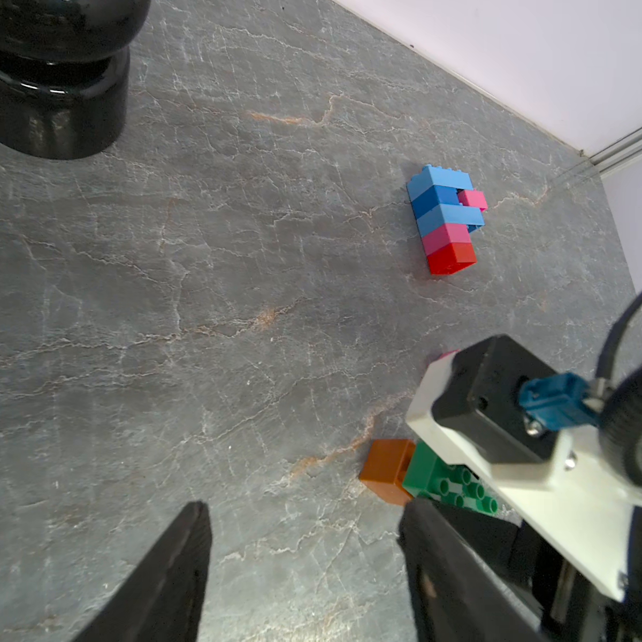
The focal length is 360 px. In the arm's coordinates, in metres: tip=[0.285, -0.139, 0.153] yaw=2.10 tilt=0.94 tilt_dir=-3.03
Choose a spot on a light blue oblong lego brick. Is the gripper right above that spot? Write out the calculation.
Light blue oblong lego brick: at (461, 215)
Spot straight below the gripper: (181, 488)
Error right in the picture ≈ 0.239 m
Error up in the picture ≈ 0.231 m
Picture right, in the arm's axes = (cos(yaw), sin(yaw)) = (cos(2.10), sin(2.10)) = (-0.505, 0.863)
Picture up, in the arm's axes = (-sin(yaw), cos(yaw)) = (-0.863, -0.505)
Move = error right · picture right + error up · picture up = 0.239 · (-0.505, 0.863) + 0.231 · (-0.863, -0.505) = (-0.320, 0.090) m
Goal = tip + move = (0.285, -0.139) + (-0.320, 0.090) = (-0.035, -0.049) m
Length of the move = √((-0.320)² + 0.090²) = 0.332 m
Lined up (within 0.02 m)? 0.332 ≥ 0.02, so no
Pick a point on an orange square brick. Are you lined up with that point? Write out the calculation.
Orange square brick: at (387, 464)
Spot straight below the gripper: (181, 488)
Error right in the picture ≈ 0.130 m
Error up in the picture ≈ 0.013 m
Picture right, in the arm's axes = (cos(yaw), sin(yaw)) = (cos(2.10), sin(2.10)) = (-0.505, 0.863)
Picture up, in the arm's axes = (-sin(yaw), cos(yaw)) = (-0.863, -0.505)
Move = error right · picture right + error up · picture up = 0.130 · (-0.505, 0.863) + 0.013 · (-0.863, -0.505) = (-0.077, 0.106) m
Goal = tip + move = (0.285, -0.139) + (-0.077, 0.106) = (0.208, -0.033) m
Length of the move = √((-0.077)² + 0.106²) = 0.131 m
Lined up (within 0.02 m)? 0.131 ≥ 0.02, so no
